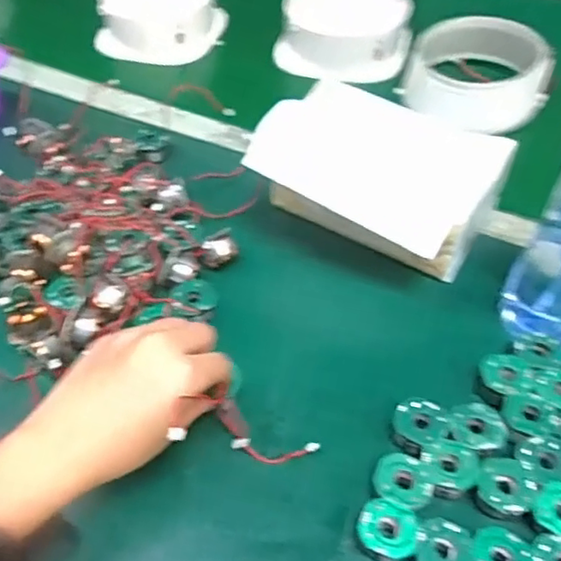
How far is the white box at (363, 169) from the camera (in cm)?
46.0
